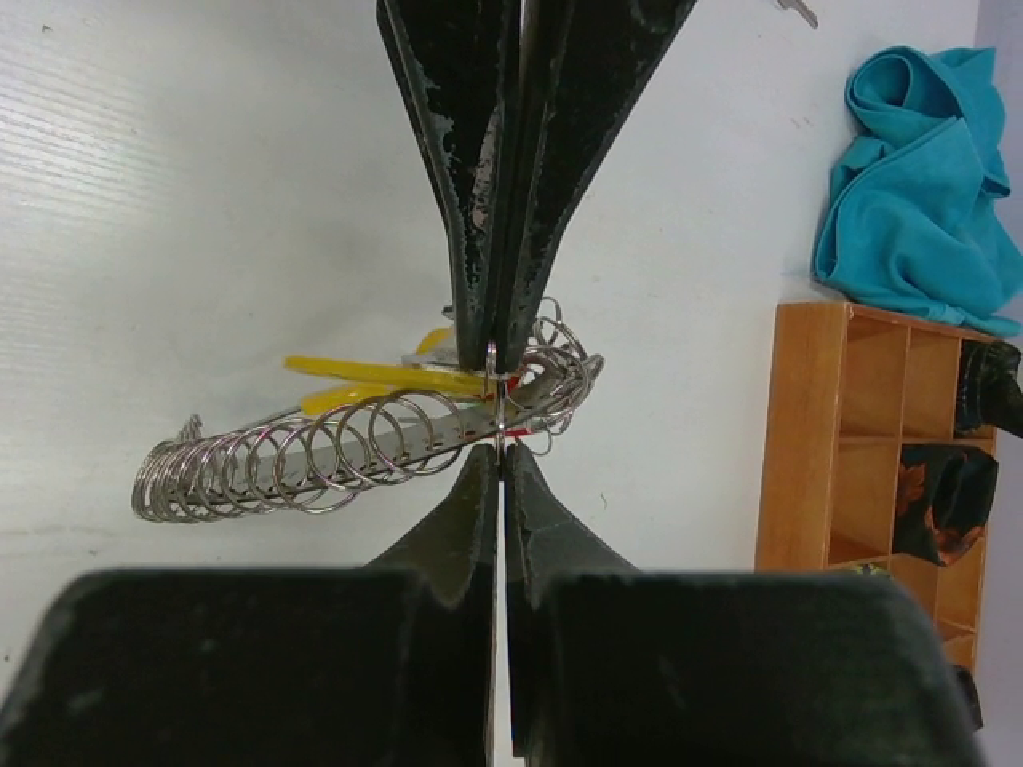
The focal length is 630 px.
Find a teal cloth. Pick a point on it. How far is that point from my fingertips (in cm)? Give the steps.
Where the fingertips would meet: at (503, 456), depth ≈ 14.9 cm
Teal cloth: at (915, 243), depth ≈ 44.6 cm
Forward = object depth - fingertip depth = 44.6 - 14.9 = 29.7 cm
Right of the fingertips ≈ 29.3 cm
Down from the fingertips ≈ -11.9 cm
Straight-line distance = √(forward² + right² + down²) = √(29.7² + 29.3² + (-11.9)²) = 43.4 cm
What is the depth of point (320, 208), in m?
0.257
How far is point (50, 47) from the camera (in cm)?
20.5
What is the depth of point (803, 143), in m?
0.434
